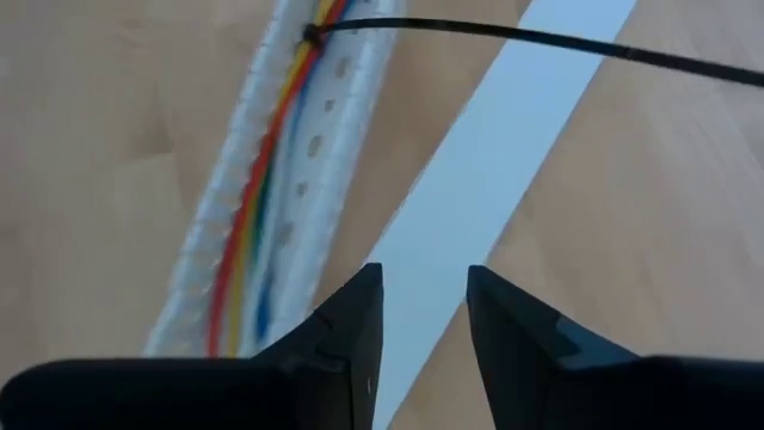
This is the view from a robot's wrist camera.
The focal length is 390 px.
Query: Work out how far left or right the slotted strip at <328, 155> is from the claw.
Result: left: 0.043 metres
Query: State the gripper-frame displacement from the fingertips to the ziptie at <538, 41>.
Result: right: 0.081 metres / up: 0.073 metres / forward: 0.157 metres
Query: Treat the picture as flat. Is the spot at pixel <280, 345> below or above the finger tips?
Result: below
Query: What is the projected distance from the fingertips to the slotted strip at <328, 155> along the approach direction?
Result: ~0.124 metres
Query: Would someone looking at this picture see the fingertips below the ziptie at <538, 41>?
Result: yes
